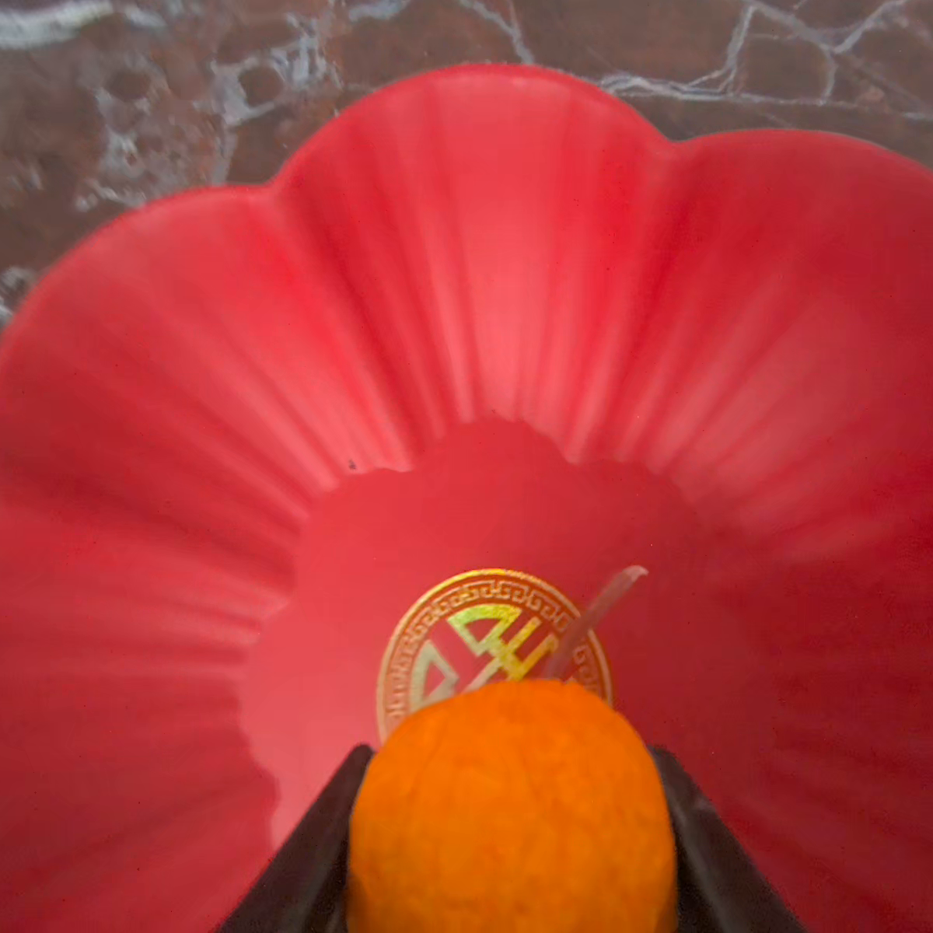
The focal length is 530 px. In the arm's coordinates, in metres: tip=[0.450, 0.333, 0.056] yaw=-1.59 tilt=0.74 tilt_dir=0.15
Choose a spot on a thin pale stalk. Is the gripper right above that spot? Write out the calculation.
Thin pale stalk: at (607, 596)
Where the gripper would land: (496, 770)
Error right in the image ≈ 0.022 m
Error up in the image ≈ 0.029 m
Image right, in the arm's axes = (cos(yaw), sin(yaw)) = (cos(-1.59), sin(-1.59)) = (-0.019, -1.000)
Image up, in the arm's axes = (-sin(yaw), cos(yaw)) = (1.000, -0.019)
Move = error right * image right + error up * image up = 0.022 * (-0.019, -1.000) + 0.029 * (1.000, -0.019) = (0.029, -0.023) m
Goal = tip + move = (0.450, 0.333) + (0.029, -0.023) = (0.479, 0.310) m
Length of the move = sqrt(0.029^2 + (-0.023)^2) = 0.037 m
Lined up (within 0.02 m)? 0.037 >= 0.02, so no
